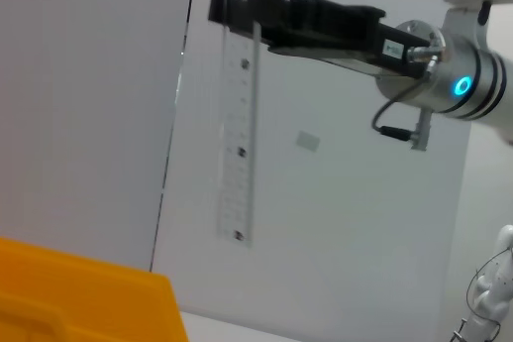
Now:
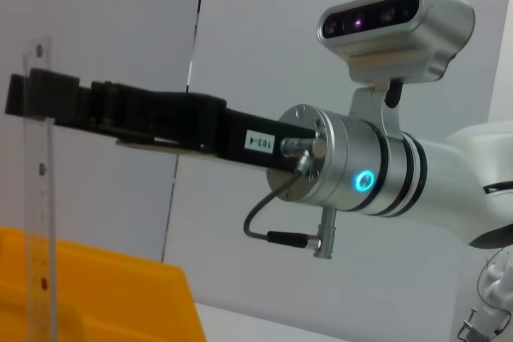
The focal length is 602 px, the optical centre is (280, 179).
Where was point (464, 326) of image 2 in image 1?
[454, 337]
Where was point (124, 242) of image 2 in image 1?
[112, 251]
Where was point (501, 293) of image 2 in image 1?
[490, 304]
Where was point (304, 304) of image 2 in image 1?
[291, 313]
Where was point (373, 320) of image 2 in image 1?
[359, 329]
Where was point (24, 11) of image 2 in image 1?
[15, 25]
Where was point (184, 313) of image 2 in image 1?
[169, 321]
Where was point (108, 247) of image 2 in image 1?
[96, 256]
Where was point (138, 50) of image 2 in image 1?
[128, 62]
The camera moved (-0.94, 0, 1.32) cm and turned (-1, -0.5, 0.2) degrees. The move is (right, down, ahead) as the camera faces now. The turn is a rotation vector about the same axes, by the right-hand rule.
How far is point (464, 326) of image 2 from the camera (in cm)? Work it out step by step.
Match in image 1: (454, 337)
Lens distortion: small
With the camera's turn undone = (454, 337) rotated by (1, 0.5, -0.2) degrees = (459, 326)
Shift in x = 459 - 464 = -5 px, too small to triangulate
Estimated depth: about 195.2 cm
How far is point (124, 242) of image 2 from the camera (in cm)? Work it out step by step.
Match in image 1: (112, 251)
Lens distortion: small
With the camera's turn undone = (112, 251) rotated by (1, 0.5, -0.2) degrees = (118, 241)
Shift in x = 118 - 124 = -6 px, too small to triangulate
Estimated depth: about 77.5 cm
